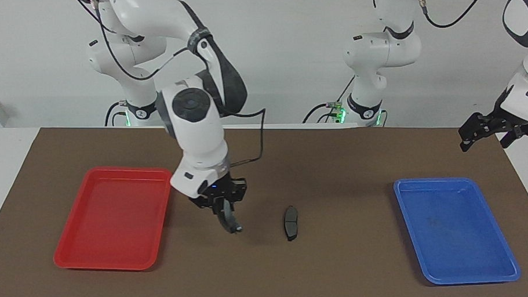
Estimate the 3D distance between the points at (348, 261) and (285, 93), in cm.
119.6
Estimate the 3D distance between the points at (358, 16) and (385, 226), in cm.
103.6
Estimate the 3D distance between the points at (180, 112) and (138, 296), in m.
0.512
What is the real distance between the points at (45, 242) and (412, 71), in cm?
180.0
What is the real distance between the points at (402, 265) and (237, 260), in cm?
43.9
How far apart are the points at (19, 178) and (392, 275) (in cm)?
113.2
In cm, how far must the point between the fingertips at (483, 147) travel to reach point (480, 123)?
11.8
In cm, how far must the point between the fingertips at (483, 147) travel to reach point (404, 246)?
32.9
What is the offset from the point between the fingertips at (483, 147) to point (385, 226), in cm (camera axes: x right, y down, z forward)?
-12.7, 19.4, 23.9
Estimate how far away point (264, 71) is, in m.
1.774
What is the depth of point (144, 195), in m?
1.067
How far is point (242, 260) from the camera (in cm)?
95.1
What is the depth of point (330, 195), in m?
1.085
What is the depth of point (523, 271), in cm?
93.5
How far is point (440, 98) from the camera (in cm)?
195.8
